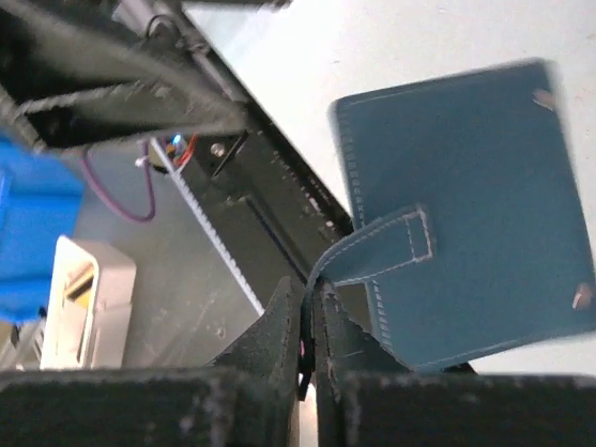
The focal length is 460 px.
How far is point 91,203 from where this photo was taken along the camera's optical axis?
661 millimetres

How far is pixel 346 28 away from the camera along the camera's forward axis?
412 millimetres

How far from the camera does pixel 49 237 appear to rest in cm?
65.5

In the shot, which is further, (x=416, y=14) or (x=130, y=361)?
(x=130, y=361)

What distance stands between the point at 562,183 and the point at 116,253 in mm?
552

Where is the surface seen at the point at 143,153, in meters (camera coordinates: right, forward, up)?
(-0.192, 0.582, 0.088)

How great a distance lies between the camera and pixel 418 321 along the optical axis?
159mm

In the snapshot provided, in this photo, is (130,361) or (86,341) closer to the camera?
(86,341)

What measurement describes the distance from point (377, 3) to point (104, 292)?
446 mm

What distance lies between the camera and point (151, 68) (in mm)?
158

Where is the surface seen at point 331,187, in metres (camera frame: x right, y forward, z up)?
(0.031, 0.426, 0.033)

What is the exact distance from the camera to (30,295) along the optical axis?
671 mm

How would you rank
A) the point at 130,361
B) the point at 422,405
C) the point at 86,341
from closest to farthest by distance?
the point at 422,405
the point at 86,341
the point at 130,361

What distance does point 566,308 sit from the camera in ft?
0.537

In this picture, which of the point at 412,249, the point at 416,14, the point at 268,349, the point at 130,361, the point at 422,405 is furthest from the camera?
the point at 130,361

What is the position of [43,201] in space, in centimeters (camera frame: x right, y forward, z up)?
(-34.0, 62.1, 2.9)

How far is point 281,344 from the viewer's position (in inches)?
3.47

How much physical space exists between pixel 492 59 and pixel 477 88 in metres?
0.202

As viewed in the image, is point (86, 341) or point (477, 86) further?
point (86, 341)

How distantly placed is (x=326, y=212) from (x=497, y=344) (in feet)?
0.906

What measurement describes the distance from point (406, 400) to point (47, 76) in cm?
17.5

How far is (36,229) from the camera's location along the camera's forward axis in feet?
2.083

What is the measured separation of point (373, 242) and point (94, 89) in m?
0.112
